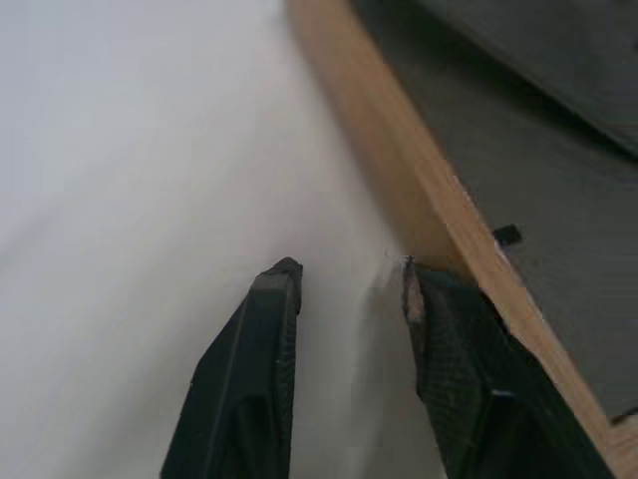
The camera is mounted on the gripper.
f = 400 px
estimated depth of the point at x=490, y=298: 81 mm
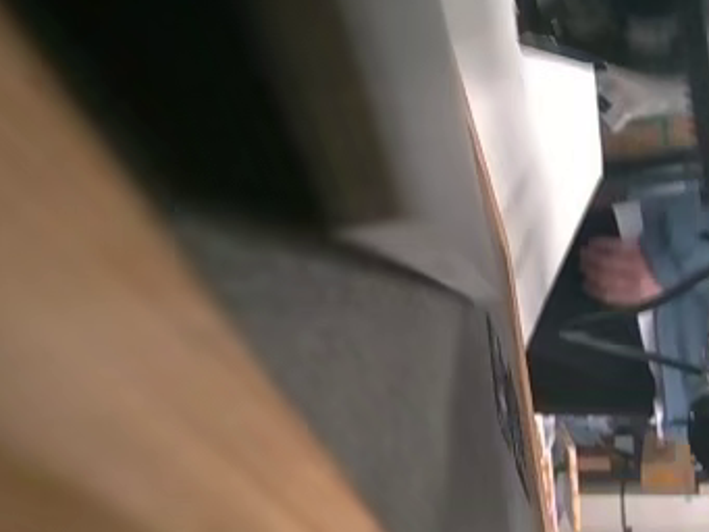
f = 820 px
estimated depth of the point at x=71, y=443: 41 mm
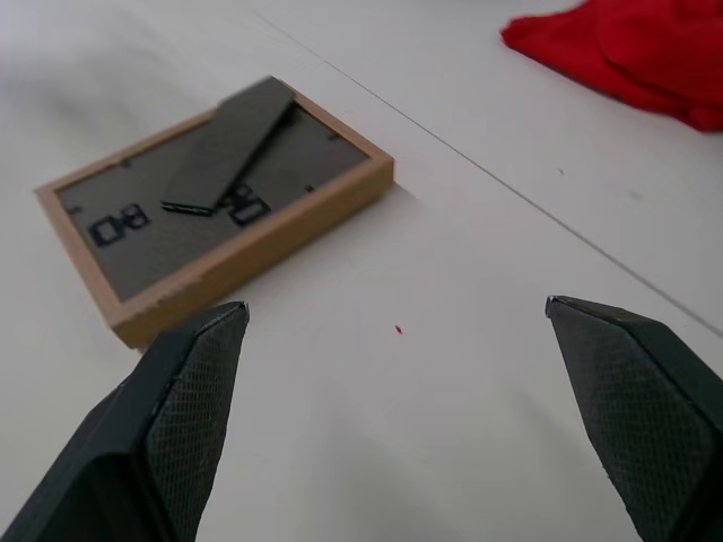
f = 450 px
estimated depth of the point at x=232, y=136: 272 mm
